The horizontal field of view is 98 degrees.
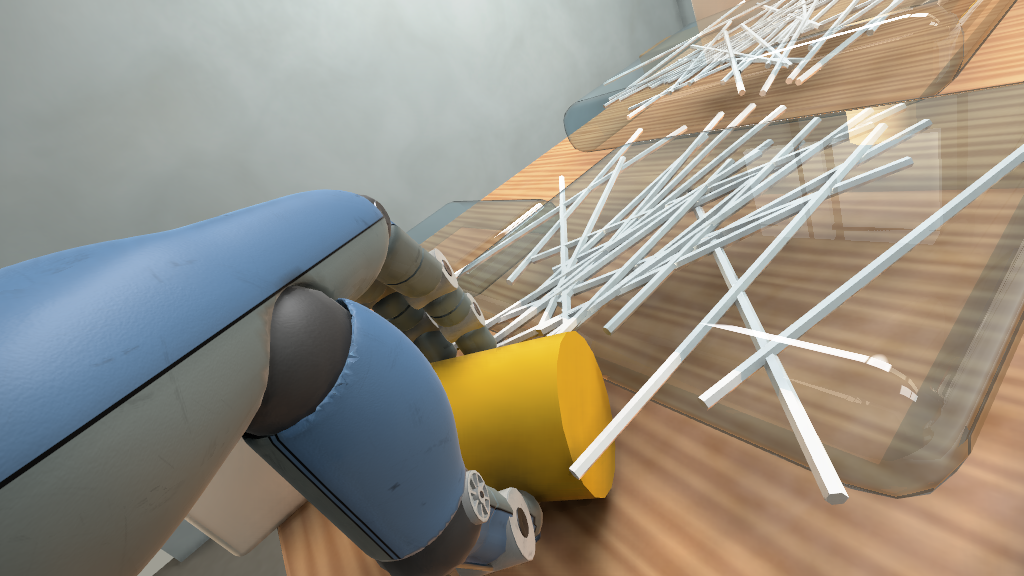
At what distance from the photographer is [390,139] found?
1836mm

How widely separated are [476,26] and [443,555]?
2.217 meters

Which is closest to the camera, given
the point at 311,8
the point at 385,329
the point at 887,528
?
the point at 385,329

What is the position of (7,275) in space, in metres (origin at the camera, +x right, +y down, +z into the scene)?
(-0.083, -0.002, 0.073)

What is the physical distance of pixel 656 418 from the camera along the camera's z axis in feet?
0.913

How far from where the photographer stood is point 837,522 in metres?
0.192

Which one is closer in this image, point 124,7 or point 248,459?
point 248,459

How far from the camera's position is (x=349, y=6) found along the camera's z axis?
66.13 inches

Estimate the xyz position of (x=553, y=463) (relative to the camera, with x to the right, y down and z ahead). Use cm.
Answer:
(2.0, 8.3, 21.2)

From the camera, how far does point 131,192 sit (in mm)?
1415

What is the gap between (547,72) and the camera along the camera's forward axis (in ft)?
7.251

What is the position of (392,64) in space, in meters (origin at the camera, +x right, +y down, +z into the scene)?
(-0.482, -0.901, 1.797)

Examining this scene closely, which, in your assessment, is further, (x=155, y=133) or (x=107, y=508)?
(x=155, y=133)

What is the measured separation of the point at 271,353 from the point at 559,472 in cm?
15.5

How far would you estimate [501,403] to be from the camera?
0.225 meters

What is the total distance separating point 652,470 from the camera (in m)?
0.251

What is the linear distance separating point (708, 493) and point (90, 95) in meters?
1.878

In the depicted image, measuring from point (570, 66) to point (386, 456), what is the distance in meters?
2.487

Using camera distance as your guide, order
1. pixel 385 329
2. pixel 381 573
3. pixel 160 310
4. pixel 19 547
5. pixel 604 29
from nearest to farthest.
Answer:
1. pixel 19 547
2. pixel 160 310
3. pixel 385 329
4. pixel 381 573
5. pixel 604 29

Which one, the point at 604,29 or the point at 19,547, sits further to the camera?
the point at 604,29

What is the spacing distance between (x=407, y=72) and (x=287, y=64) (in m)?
0.451

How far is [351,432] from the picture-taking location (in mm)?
110

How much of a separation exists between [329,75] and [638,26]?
5.742 ft
